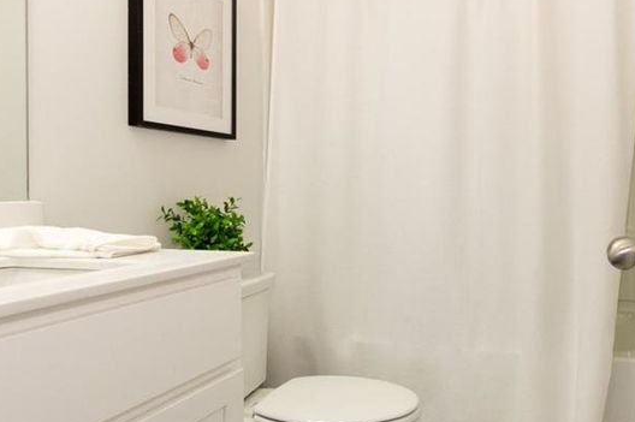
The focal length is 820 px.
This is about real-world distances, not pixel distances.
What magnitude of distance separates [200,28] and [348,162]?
0.71m

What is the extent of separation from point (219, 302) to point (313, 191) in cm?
135

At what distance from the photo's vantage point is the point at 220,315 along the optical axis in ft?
4.99

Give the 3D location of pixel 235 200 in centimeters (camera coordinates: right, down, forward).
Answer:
(-23, -3, 233)

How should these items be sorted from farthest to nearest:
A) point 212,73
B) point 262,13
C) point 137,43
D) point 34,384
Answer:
point 262,13 → point 212,73 → point 137,43 → point 34,384

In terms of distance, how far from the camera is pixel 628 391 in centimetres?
258

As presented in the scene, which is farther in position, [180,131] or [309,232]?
[309,232]

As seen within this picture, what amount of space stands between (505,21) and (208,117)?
38.9 inches

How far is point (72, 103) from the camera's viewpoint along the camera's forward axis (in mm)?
1854

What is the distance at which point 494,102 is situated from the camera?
105 inches

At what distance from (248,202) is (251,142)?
0.67ft

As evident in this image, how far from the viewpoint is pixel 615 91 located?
8.24 ft

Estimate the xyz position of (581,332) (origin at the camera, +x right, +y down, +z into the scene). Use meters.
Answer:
(0.81, 0.37, 2.54)

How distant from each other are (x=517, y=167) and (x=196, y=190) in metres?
1.01

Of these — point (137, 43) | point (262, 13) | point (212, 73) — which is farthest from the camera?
point (262, 13)

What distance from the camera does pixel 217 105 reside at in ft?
8.14

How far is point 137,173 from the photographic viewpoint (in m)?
2.10

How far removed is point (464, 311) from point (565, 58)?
2.79 feet

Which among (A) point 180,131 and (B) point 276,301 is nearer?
(A) point 180,131

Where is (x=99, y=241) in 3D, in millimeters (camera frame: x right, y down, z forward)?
(-395, 54, 1474)

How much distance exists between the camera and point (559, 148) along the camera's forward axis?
261cm

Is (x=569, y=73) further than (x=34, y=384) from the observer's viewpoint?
Yes

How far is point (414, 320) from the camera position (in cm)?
274
